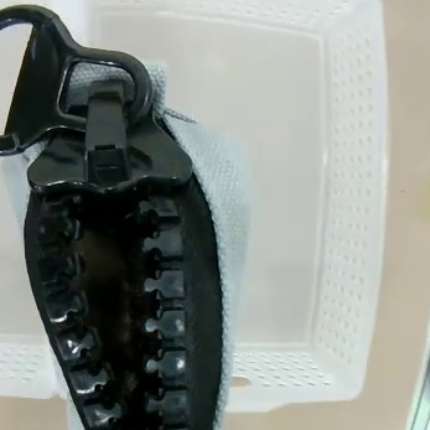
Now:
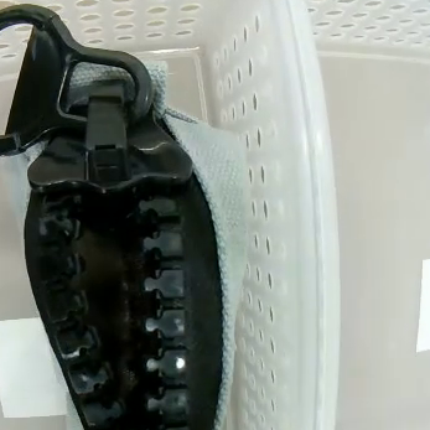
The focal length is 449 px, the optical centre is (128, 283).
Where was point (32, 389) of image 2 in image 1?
out of view
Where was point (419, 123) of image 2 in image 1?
[200, 55]
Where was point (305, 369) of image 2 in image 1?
hidden
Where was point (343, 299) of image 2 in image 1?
hidden
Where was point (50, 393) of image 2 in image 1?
out of view
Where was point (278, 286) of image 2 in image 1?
hidden
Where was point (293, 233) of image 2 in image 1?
hidden
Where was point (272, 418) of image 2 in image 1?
hidden
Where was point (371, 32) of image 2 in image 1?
out of view
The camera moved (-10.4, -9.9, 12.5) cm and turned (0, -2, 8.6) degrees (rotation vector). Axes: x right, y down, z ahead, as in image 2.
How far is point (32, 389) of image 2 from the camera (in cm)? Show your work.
In image 1: out of view, so can't triangulate
Depth by eye ≈ 20.2 cm
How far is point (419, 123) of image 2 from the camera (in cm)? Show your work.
In image 1: (200, 55)
Lens distortion: too large to triangulate
Depth by eye ≈ 17.7 cm
